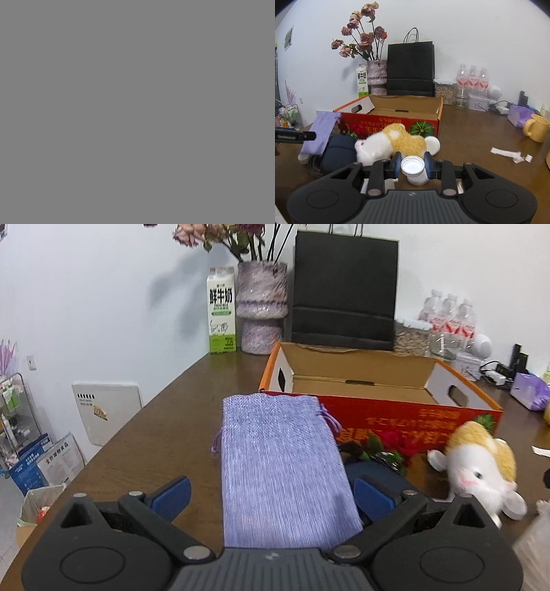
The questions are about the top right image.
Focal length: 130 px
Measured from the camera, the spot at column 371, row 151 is 20.6 cm away.
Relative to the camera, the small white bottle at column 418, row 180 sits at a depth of 20.7 cm.
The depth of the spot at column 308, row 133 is 18.7 cm.
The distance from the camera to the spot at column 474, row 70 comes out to 60.7 cm.
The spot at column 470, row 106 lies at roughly 59.0 cm from the camera.
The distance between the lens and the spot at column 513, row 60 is 51.1 cm.
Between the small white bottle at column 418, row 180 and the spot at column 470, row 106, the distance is 50.7 cm.
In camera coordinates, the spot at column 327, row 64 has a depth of 87.8 cm.
